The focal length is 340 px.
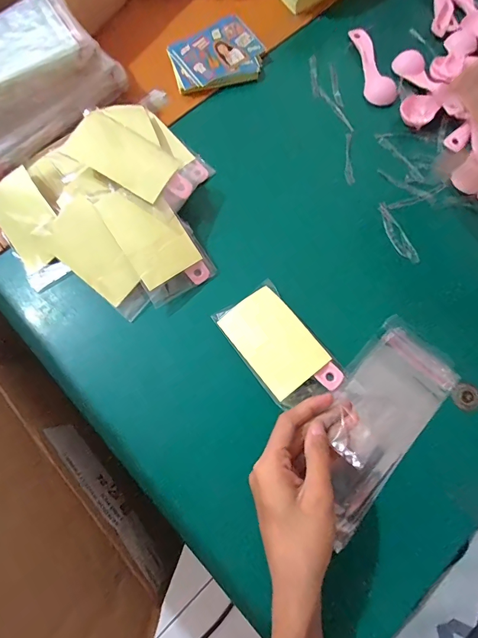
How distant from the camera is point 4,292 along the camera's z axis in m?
0.340

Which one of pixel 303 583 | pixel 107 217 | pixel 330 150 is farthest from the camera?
pixel 330 150

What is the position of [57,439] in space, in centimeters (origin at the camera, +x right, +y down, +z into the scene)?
(-17.9, 11.9, 34.0)

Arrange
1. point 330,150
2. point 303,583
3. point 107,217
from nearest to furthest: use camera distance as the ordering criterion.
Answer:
point 303,583, point 107,217, point 330,150

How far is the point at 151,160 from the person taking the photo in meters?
0.328

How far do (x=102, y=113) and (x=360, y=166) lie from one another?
26.9 cm

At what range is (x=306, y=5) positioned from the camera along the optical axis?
0.415 metres

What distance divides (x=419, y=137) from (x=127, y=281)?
35.0 centimetres

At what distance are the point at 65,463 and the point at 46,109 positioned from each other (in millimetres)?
342

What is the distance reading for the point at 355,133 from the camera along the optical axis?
0.383 m

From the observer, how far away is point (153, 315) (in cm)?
33.5

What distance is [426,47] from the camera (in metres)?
0.430

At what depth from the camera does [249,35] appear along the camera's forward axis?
400 mm

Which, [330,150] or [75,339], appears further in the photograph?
[330,150]

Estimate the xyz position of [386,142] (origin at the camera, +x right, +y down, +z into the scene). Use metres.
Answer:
(0.164, -0.197, 0.384)

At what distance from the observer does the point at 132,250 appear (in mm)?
319

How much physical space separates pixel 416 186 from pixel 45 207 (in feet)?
1.246

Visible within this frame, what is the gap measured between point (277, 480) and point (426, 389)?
16.8 cm

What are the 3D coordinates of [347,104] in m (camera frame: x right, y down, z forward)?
(0.125, -0.246, 0.396)

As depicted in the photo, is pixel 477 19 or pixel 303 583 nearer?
pixel 303 583

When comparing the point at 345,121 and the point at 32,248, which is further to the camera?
the point at 345,121

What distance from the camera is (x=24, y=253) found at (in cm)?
34.4

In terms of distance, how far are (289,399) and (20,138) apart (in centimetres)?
35.6
